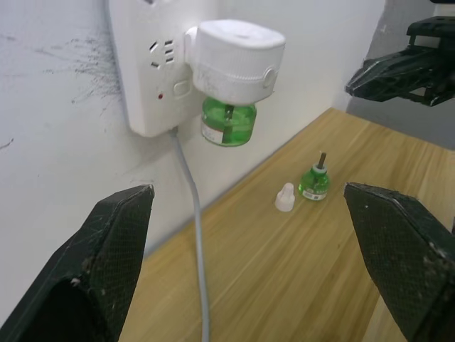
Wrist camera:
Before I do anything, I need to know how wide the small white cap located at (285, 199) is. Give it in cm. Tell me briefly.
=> About 2.4 cm across.
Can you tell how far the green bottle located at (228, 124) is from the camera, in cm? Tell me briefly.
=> 19.5 cm from the camera.
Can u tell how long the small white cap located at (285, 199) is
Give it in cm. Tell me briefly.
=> That's around 3.8 cm.
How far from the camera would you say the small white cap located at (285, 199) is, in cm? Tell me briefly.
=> The depth is 38.1 cm.
